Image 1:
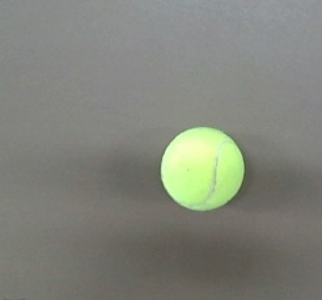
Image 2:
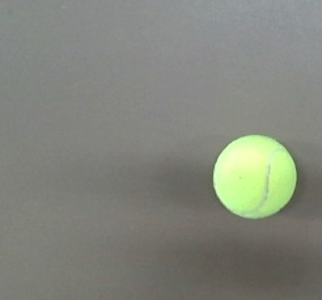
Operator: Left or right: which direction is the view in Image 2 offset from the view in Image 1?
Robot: Left
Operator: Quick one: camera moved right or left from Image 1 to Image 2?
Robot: Left
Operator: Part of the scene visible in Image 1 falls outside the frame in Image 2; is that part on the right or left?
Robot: Right
